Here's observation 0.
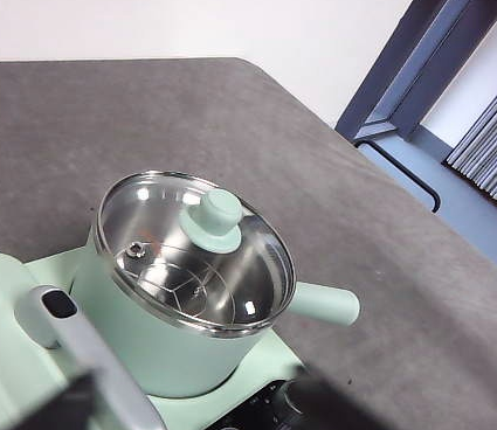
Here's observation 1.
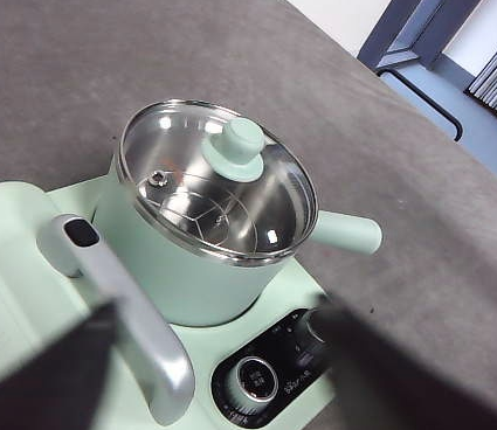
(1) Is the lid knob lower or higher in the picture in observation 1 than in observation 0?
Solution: higher
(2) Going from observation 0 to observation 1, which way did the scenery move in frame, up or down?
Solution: up
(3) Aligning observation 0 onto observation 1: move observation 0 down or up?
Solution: up
